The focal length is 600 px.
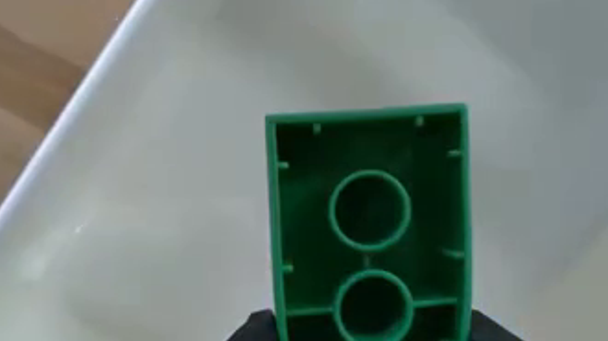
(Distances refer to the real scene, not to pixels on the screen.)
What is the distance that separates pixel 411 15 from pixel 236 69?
4.5cm

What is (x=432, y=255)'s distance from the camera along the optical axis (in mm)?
96

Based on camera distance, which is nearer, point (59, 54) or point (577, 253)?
point (59, 54)

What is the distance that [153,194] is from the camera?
0.159m

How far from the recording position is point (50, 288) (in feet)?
0.534

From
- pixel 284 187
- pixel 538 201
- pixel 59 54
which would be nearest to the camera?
pixel 284 187

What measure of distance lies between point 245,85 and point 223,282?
0.185 ft

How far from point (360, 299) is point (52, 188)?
0.097m

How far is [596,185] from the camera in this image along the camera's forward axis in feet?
0.559

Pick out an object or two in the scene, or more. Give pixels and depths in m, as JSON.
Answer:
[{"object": "green brick", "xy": [369, 297], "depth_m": 0.096}]

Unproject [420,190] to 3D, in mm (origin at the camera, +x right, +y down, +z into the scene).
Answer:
(19, 3, 96)

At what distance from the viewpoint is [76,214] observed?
159mm

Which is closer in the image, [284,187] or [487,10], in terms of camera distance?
[284,187]

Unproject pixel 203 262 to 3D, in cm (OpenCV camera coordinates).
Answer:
(-2.8, 2.6, 16.6)

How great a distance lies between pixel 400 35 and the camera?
0.501ft

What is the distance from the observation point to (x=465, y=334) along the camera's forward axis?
0.296ft

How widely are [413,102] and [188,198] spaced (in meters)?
0.064

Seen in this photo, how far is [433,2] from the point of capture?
0.151 metres
